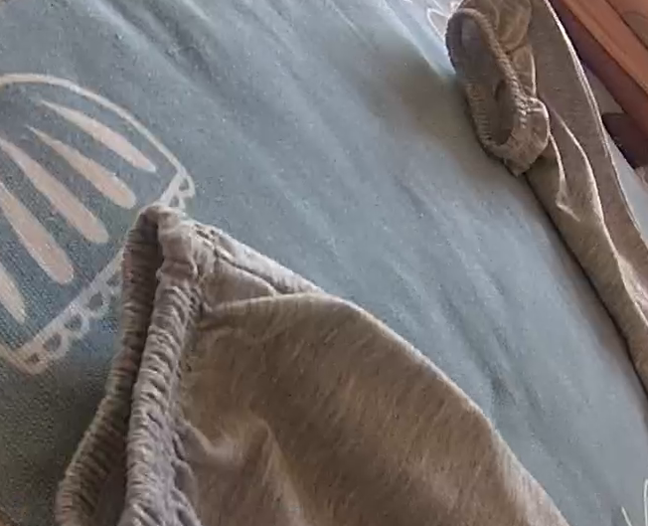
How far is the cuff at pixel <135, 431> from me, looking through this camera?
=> ~14.8 cm
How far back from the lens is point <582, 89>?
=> ~53.0 cm
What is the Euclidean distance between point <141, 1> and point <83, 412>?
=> ~18.6 cm
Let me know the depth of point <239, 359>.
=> ~17.6 cm
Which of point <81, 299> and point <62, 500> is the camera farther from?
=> Point <81, 299>
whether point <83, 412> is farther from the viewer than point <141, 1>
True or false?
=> False
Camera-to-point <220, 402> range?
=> ~17.3 cm
